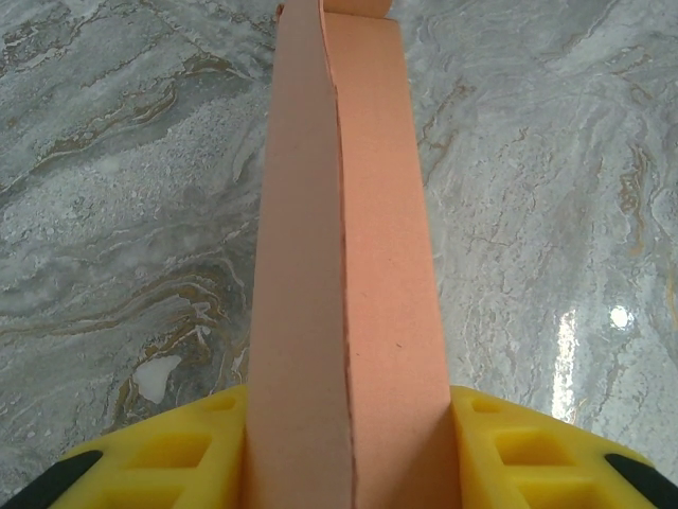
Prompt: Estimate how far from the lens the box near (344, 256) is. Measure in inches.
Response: Close to 3.1 inches.

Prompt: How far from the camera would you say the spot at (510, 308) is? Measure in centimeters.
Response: It's roughly 20.2 centimeters from the lens.

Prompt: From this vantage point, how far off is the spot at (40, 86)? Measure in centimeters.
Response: I'd estimate 26.3 centimeters.

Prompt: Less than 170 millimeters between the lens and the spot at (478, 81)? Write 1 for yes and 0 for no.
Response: 0

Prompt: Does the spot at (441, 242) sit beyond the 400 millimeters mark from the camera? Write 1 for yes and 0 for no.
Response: 0

